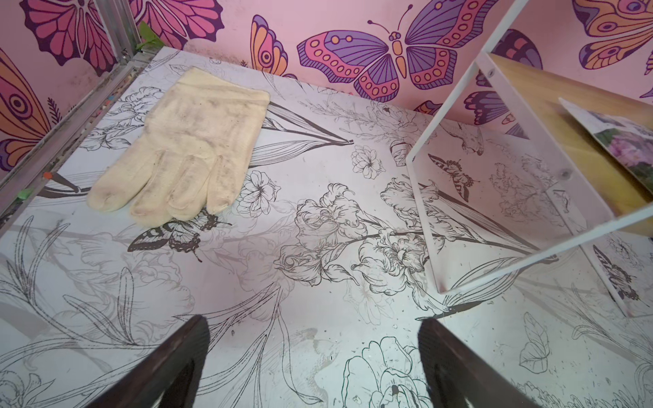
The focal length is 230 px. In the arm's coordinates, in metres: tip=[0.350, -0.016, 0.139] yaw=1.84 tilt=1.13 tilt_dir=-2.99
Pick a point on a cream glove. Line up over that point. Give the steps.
Cream glove: pixel (183, 148)
Where the gripper would land: (281, 358)
Gap right in the picture ≈ -0.136 m
Gap up in the picture ≈ 0.197 m
Picture right, in the arm's axes = (cos(yaw), sin(yaw)) = (cos(1.84), sin(1.84)) = (-0.266, 0.964)
Picture up, in the arm's axes = (-sin(yaw), cos(yaw)) = (-0.964, -0.266)
Move = gap right * picture right + gap up * picture up = -0.136 * (-0.266, 0.964) + 0.197 * (-0.964, -0.266) = (-0.154, -0.184) m
New position = tip + move = (0.350, -0.016) + (-0.154, -0.184) = (0.196, -0.200) m
Length of the move = sqrt((-0.154)^2 + (-0.184)^2) = 0.240 m
Lined up before the move (within 0.02 m)? 0.240 >= 0.02, so no
